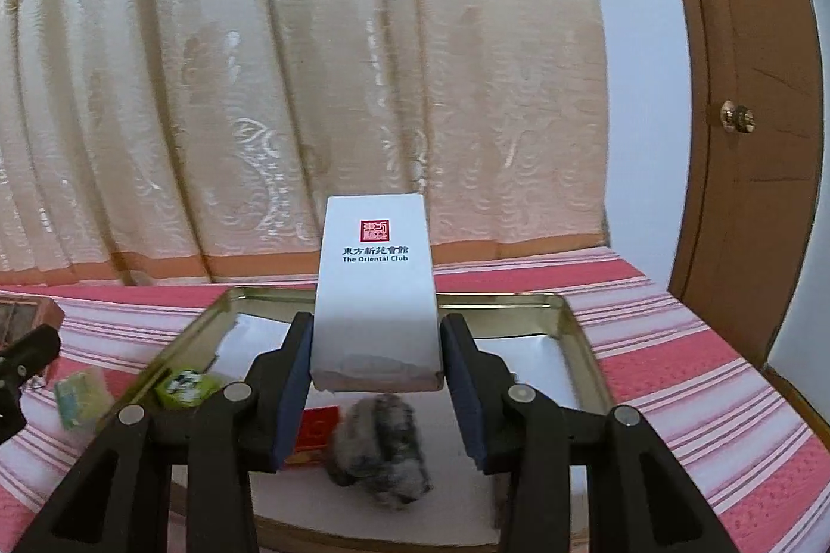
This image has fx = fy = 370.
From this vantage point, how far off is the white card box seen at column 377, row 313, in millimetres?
Around 115 millimetres.
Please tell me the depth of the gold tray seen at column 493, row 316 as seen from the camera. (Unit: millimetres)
278 millimetres from the camera.
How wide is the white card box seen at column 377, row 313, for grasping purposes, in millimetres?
Somewhere near 40 millimetres.
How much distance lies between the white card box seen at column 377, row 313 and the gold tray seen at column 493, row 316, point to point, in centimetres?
Around 19.4 centimetres.
